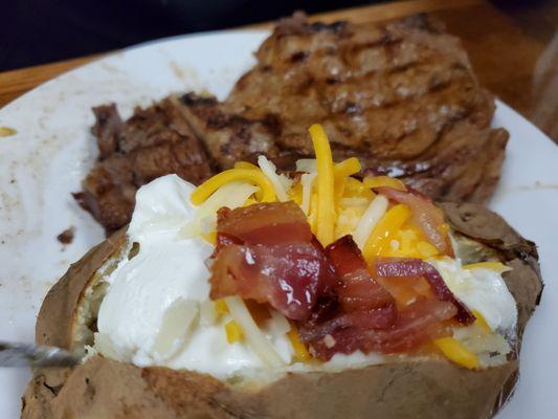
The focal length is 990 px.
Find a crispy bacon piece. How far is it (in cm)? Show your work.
Location: (393, 336)
Edge pixels: (311, 351), (454, 314)
Size in the image = sqrt((454 - 311)^2 + (351 - 314)^2) = 148 px
Physical size: about 3.9 cm
Distance = focal length * physical size / size in the image = 990 * 3.9 / 148 = 26.1 cm
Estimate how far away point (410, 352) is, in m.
0.264
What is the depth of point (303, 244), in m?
0.263
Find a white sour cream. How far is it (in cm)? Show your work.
Location: (185, 310)
Edge pixels: (107, 291), (515, 316)
Size in the image = sqrt((515 - 107)^2 + (316 - 291)^2) = 409 px
Physical size: about 11.2 cm
Distance = focal length * physical size / size in the image = 990 * 11.2 / 409 = 27.1 cm
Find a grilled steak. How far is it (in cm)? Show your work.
Location: (308, 86)
Edge pixels: (97, 142), (490, 95)
Size in the image = sqrt((490 - 97)^2 + (142 - 95)^2) = 396 px
Physical size: about 15.2 cm
Distance = focal length * physical size / size in the image = 990 * 15.2 / 396 = 38.0 cm
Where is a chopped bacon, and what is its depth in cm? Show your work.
Location: (325, 284)
Edge pixels: (218, 240), (448, 332)
Size in the image = sqrt((448 - 218)^2 + (332 - 240)^2) = 248 px
Physical size: about 6.5 cm
Distance = focal length * physical size / size in the image = 990 * 6.5 / 248 = 25.9 cm
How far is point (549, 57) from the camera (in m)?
0.485
